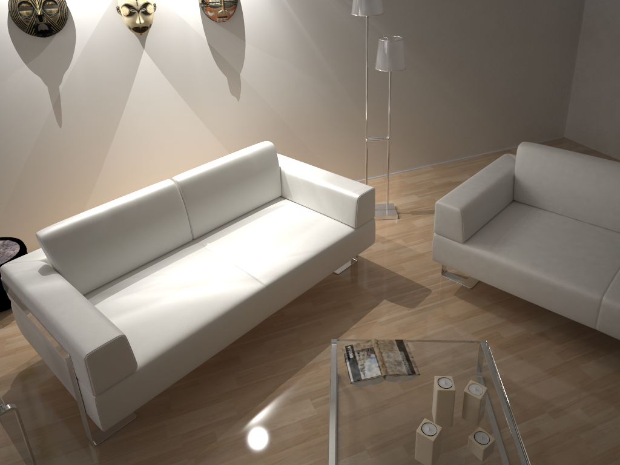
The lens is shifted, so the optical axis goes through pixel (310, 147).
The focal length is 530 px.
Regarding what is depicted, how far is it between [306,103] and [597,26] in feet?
8.94

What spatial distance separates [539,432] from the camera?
2.22 m

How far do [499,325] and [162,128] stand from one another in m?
2.46

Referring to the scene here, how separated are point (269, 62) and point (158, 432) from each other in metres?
2.42

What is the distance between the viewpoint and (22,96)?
10.8 feet

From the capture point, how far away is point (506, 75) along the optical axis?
467 cm

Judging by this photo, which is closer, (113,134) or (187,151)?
(113,134)

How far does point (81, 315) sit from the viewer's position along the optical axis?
213cm

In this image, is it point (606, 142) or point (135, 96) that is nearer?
point (135, 96)

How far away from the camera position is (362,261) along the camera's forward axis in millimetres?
3396

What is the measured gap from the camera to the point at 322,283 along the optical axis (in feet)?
10.5

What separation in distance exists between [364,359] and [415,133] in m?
2.58

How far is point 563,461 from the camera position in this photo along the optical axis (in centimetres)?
210

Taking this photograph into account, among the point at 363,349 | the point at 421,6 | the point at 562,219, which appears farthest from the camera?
the point at 421,6

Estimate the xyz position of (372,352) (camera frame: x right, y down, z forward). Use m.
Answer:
(0.27, 0.88, 2.27)

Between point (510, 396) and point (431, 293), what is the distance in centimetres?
77

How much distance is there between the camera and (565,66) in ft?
16.1

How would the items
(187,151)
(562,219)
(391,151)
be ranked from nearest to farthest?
1. (562,219)
2. (187,151)
3. (391,151)

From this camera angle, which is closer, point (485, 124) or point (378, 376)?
point (378, 376)

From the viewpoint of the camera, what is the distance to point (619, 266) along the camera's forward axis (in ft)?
8.53

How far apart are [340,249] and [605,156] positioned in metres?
3.10

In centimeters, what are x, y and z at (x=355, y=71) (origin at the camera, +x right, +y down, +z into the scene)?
(35, -59, 410)

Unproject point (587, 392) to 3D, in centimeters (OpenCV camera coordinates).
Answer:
(126, 111, 240)
